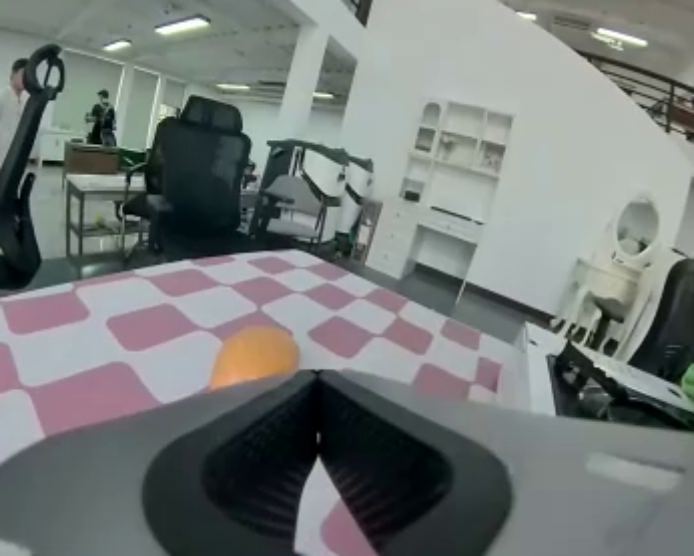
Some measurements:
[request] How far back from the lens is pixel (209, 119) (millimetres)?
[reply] 1346 millimetres
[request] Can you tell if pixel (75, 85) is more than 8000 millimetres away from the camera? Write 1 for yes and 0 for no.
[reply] 0
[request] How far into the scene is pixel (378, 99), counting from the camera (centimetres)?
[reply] 318.4 centimetres
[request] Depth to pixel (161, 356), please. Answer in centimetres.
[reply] 25.0 centimetres
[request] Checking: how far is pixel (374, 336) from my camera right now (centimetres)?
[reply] 40.9 centimetres
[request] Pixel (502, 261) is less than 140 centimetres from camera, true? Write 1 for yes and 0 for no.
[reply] 0
